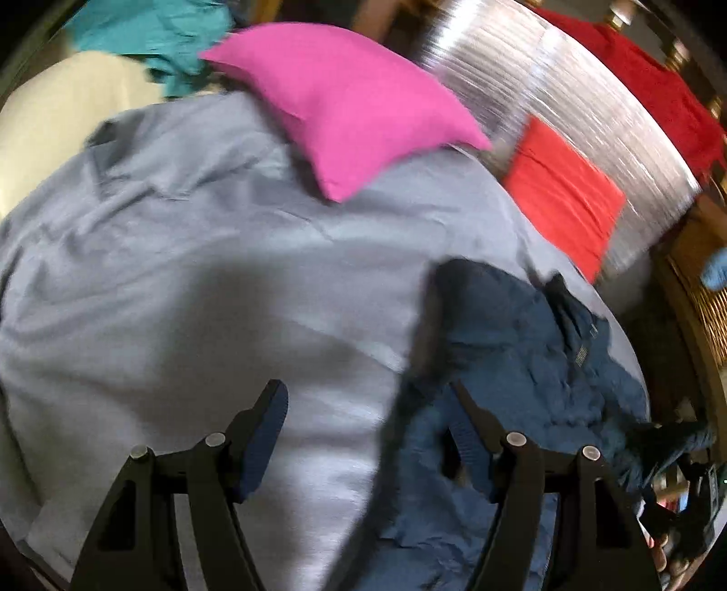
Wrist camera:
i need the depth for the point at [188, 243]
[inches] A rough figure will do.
around 9 inches
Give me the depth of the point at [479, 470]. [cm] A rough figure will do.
around 7 centimeters
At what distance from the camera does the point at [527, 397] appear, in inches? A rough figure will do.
around 8 inches
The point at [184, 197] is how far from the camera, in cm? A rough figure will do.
around 26 centimeters
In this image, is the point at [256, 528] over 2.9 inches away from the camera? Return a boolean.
true
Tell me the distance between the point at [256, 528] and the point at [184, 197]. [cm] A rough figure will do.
around 33 centimeters
